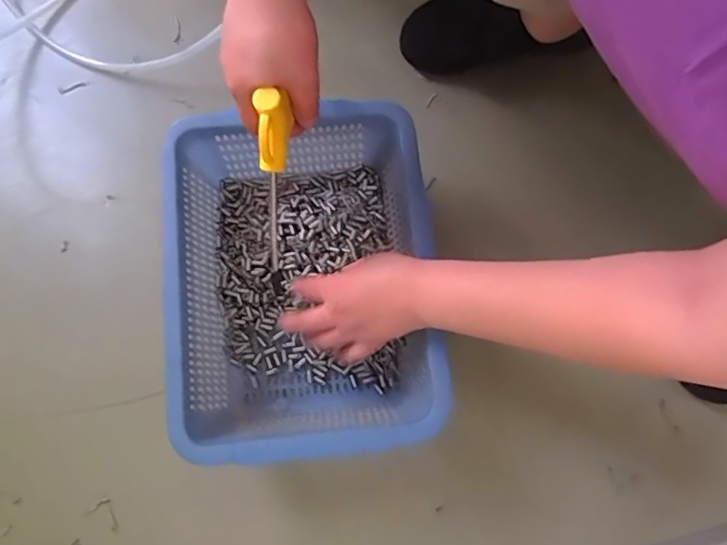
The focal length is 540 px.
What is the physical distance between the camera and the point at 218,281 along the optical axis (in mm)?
522

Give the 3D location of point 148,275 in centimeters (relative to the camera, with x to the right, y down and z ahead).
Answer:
(-22.1, 0.3, 55.2)

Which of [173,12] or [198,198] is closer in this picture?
[198,198]

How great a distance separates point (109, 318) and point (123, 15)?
35.2 cm

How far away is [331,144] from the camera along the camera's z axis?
532 millimetres

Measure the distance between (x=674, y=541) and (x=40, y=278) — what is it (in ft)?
2.196

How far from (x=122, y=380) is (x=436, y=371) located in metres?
0.309

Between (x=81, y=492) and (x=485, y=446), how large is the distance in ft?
1.267

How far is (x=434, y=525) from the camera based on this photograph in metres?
0.500

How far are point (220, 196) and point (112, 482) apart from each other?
295 mm

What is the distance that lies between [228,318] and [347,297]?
0.148m

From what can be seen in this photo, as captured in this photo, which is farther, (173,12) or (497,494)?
(173,12)

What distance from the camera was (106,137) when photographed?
0.599 m

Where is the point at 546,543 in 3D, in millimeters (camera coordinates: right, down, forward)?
(172, 255, 505)

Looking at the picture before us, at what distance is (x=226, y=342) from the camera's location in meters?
0.524

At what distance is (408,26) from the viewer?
60.4 centimetres

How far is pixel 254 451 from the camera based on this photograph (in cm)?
42.5

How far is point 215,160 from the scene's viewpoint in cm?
53.5

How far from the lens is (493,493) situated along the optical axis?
0.513 m

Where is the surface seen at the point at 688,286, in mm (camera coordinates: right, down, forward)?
(166, 7, 274)
